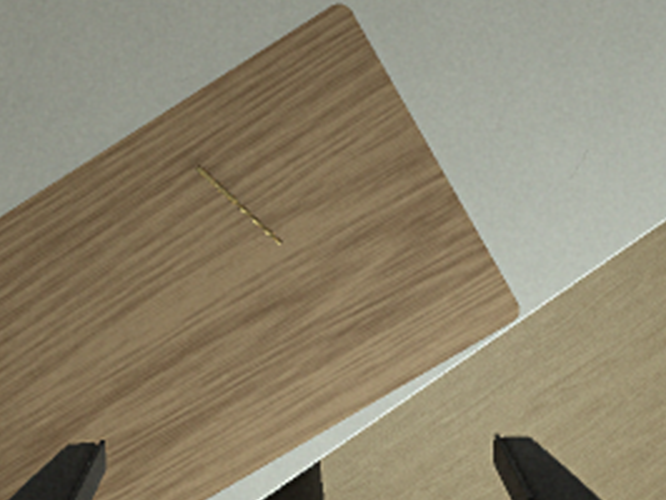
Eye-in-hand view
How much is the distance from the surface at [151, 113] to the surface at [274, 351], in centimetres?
about 15.3 cm
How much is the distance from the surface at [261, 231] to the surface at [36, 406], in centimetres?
about 17.1 cm
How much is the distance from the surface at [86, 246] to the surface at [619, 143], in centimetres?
about 30.7 cm
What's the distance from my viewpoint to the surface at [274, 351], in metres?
about 0.473 m
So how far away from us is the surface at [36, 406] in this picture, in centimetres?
about 47.0 cm
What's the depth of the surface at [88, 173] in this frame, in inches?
about 17.4 in
